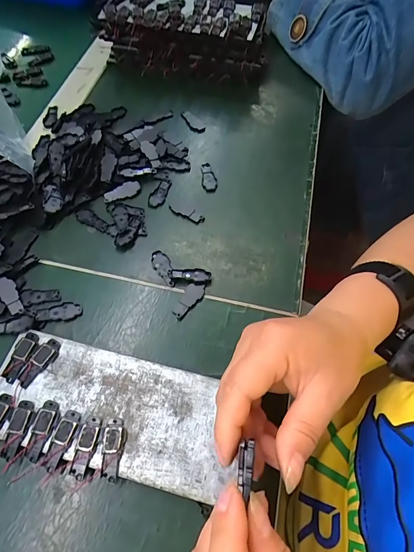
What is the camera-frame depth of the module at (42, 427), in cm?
24.4
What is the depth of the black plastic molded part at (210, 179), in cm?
38.0
